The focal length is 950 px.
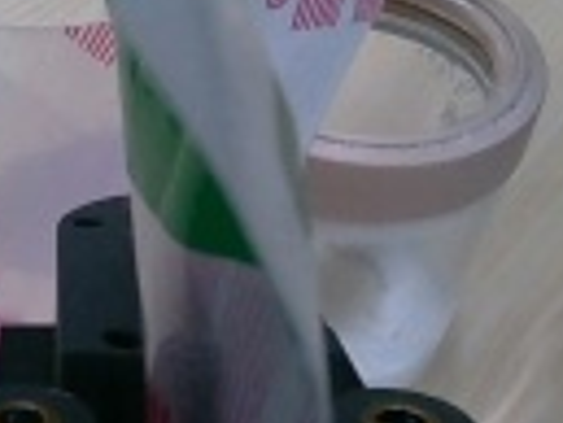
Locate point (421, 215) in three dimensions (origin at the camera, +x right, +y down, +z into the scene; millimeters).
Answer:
(27, 1, 205)

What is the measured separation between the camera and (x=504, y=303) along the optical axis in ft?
0.971

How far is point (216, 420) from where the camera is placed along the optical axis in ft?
0.233

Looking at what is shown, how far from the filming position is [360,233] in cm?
20.5

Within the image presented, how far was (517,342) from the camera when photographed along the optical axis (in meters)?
0.286

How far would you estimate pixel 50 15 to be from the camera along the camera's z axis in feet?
1.234

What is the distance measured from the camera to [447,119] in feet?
0.797

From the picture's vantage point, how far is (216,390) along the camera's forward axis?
70 mm

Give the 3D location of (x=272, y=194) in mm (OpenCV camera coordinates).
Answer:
(-1, -1, 64)

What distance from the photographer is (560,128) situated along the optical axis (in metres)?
0.358

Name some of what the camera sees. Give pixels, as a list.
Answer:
- bag [216,85]
